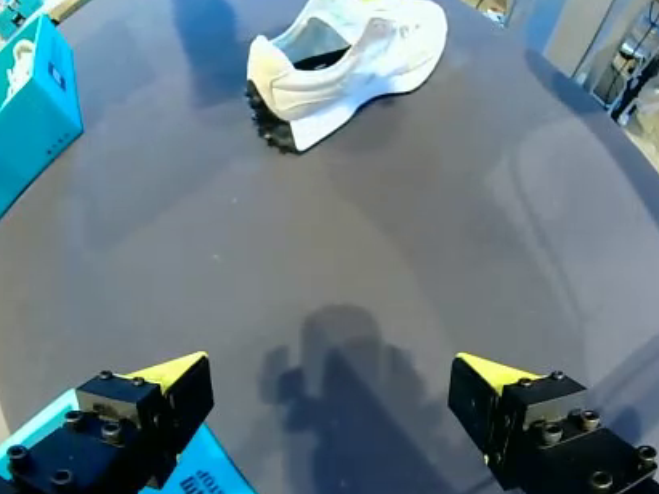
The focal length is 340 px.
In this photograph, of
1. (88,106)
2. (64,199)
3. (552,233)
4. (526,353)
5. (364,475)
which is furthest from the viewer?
(88,106)

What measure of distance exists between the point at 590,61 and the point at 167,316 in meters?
0.99

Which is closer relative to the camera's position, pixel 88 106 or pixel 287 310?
pixel 287 310

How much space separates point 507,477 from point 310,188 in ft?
1.00

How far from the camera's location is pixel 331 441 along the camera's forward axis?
25.7 centimetres

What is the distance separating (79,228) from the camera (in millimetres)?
345

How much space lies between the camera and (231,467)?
9.81 inches

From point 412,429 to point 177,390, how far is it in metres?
0.24

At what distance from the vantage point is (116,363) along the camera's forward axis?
28.9 centimetres

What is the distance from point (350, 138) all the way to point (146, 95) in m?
0.32

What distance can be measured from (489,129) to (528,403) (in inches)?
14.11

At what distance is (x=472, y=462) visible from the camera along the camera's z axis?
23.9 centimetres

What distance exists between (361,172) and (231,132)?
0.16m

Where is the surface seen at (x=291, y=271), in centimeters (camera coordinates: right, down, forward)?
(-3.5, 2.3, 30.9)

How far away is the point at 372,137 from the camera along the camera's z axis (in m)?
0.35

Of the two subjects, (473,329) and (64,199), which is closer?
(473,329)

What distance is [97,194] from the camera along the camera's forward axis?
0.36 metres

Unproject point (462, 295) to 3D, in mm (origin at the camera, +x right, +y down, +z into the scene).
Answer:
(120, 45, 290)

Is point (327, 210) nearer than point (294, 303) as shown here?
No

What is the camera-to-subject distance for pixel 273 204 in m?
0.33

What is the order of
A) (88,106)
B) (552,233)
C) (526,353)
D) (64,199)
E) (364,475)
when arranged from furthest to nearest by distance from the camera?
(88,106), (64,199), (552,233), (526,353), (364,475)

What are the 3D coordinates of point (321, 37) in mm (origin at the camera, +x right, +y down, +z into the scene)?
(-10, -231, 324)

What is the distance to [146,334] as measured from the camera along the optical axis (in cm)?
29.8
